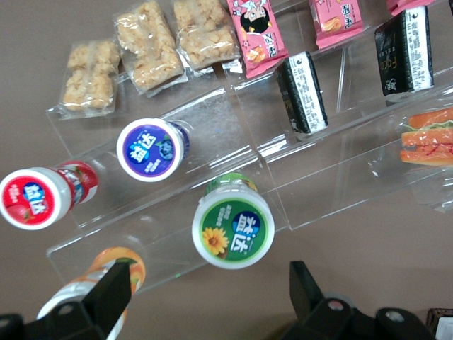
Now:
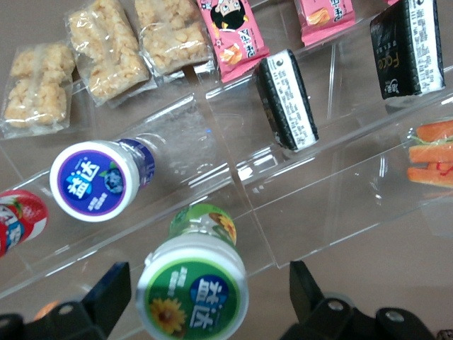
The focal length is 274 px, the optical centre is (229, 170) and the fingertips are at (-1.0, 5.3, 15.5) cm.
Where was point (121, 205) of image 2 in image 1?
[170, 169]
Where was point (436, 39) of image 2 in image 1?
[427, 46]
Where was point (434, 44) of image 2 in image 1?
[426, 50]
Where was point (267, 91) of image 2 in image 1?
[287, 84]
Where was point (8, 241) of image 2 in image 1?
[75, 198]
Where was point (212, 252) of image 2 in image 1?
[249, 195]
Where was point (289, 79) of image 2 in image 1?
[306, 75]
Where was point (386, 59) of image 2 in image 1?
[387, 62]
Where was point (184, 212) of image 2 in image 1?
[220, 176]
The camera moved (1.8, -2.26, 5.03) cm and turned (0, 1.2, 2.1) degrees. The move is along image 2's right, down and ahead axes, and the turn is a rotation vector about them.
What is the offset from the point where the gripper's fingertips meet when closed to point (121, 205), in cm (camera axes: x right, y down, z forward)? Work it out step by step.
Same point in image 1: (170, 169)
Lens distortion: small
Without the rotation = (170, 169) rotated by (0, -1.2, -2.1) degrees = (164, 171)
Disparity in x = 164 − 121 = 43 px
Pixels from centre = 164 − 229 = -65 px
Depth = (focal length × move right − pixels from centre × move ahead) / disparity = (274 × 1.8 − (-65) × 5.03) / 43 = (493.2 − (-326.95)) / 43 = 820.15 / 43 = 19.1 cm
Right of the camera = (x − centre x) × depth / focal length = (121 − 229) × 19.1 / 274 = -7.5 cm
Down from the camera = (y − centre y) × depth / focal length = (205 − 170) × 19.1 / 274 = 2.4 cm
Offset = (right, down, depth) − fingertips = (-7.5, 2.4, 19.1) − (-1.0, 5.3, 15.5) = (-6.5, -2.9, 3.6) cm
Would closing now pinch that exact spot? no
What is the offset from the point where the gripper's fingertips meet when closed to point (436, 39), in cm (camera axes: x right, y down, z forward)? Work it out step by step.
Same point in image 1: (427, 46)
Lens distortion: small
Without the rotation = (427, 46) rotated by (0, -1.2, -2.1) degrees = (414, 41)
Disparity in x = 414 − 436 = -22 px
Pixels from centre = 414 − 229 = 185 px
Depth = (focal length × move right − pixels from centre × move ahead) / disparity = (274 × 1.8 − 185 × 5.03) / (-22) = (493.2 − 930.55) / (-22) = -437.35 / (-22) = 19.9 cm
Right of the camera ≈ 15.2 cm
Down from the camera ≈ -9.7 cm
Offset = (right, down, depth) − fingertips = (15.2, -9.7, 19.9) − (-1.0, 5.3, 15.5) = (16.2, -15.0, 4.4) cm
Would closing now pinch that exact spot? no
